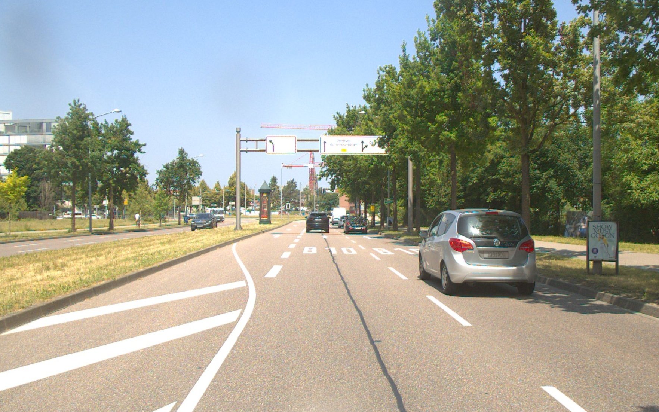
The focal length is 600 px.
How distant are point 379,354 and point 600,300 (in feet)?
19.8

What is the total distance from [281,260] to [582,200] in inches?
1055

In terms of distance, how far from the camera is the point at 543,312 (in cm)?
940

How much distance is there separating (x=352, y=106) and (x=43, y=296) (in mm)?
58815

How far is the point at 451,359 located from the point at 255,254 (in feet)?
52.8

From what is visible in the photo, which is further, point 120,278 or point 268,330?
point 120,278

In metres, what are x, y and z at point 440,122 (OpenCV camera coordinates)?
(4.93, -3.54, 26.67)

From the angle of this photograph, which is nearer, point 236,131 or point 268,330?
point 268,330

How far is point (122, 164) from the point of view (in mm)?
58141

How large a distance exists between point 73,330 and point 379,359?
4.08 meters

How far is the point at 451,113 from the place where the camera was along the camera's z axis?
26.8m

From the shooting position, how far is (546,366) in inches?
239

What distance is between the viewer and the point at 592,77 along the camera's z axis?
1547cm

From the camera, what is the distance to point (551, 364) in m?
6.11

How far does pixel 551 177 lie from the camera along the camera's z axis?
40.5 metres

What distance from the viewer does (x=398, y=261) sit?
19.6m

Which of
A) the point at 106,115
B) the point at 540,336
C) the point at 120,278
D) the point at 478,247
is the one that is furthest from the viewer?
the point at 106,115

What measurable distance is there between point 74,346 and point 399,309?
16.0 feet

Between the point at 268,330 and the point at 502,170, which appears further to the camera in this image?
the point at 502,170

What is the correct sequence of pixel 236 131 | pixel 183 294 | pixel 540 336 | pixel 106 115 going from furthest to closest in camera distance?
pixel 106 115, pixel 236 131, pixel 183 294, pixel 540 336

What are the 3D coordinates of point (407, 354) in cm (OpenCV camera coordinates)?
(86, 155, 659)

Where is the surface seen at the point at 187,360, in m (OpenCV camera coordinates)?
(-1.46, 1.51, 6.21)

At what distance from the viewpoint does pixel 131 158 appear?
58195 millimetres
